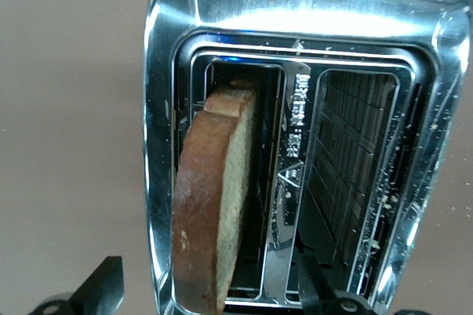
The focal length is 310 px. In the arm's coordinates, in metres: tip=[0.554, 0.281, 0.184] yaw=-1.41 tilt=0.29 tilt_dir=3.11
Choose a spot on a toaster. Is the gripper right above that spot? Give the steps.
Toaster: at (354, 43)
Going straight down, the gripper lands at: (211, 263)
Gap right in the picture ≈ 0.067 m
Gap up in the picture ≈ 0.111 m
Picture right, in the arm's axes = (cos(yaw), sin(yaw)) = (cos(-1.41), sin(-1.41)) = (0.160, -0.987)
Picture up, in the arm's axes = (-sin(yaw), cos(yaw)) = (0.987, 0.160)
Move = gap right * picture right + gap up * picture up = 0.067 * (0.160, -0.987) + 0.111 * (0.987, 0.160) = (0.120, -0.048) m
Goal = tip + move = (0.554, 0.281) + (0.120, -0.048) = (0.674, 0.233) m
Length of the move = sqrt(0.120^2 + (-0.048)^2) = 0.129 m
Lined up (within 0.02 m)? 0.129 >= 0.02, so no
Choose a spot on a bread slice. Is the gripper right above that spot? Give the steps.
Bread slice: at (215, 160)
Going straight down, the gripper lands at: (211, 263)
Gap right in the picture ≈ 0.008 m
Gap up in the picture ≈ 0.073 m
Picture right, in the arm's axes = (cos(yaw), sin(yaw)) = (cos(-1.41), sin(-1.41)) = (0.160, -0.987)
Picture up, in the arm's axes = (-sin(yaw), cos(yaw)) = (0.987, 0.160)
Move = gap right * picture right + gap up * picture up = 0.008 * (0.160, -0.987) + 0.073 * (0.987, 0.160) = (0.073, 0.004) m
Goal = tip + move = (0.554, 0.281) + (0.073, 0.004) = (0.627, 0.285) m
Length of the move = sqrt(0.073^2 + 0.004^2) = 0.073 m
Lined up (within 0.02 m)? 0.073 >= 0.02, so no
